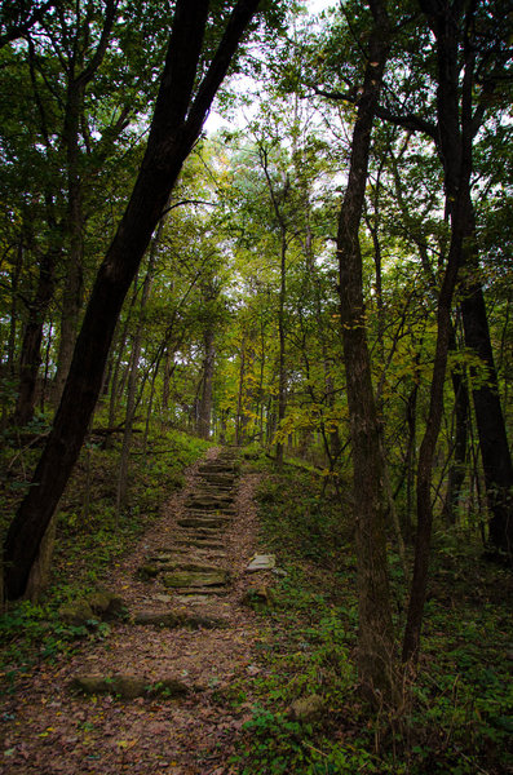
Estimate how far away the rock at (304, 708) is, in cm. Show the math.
Endpoints: (288, 708), (323, 708)
True size ≈ 25.7 cm
Size in pixels = 323 - 288 = 35 px
Focal length ≈ 360 px
Distance from the camera = focal length * true size / size in pixels = 360 * 25.7 / 35 = 264.3 cm
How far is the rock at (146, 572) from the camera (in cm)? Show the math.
Endpoints: (136, 572), (159, 572)
True size ≈ 35.3 cm
Size in pixels = 159 - 136 = 23 px
Distance from the camera = focal length * true size / size in pixels = 360 * 35.3 / 23 = 552.5 cm
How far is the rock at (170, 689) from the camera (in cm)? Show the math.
Endpoints: (147, 690), (188, 690)
True size ≈ 35.5 cm
Size in pixels = 188 - 147 = 41 px
Distance from the camera = focal length * true size / size in pixels = 360 * 35.5 / 41 = 311.7 cm
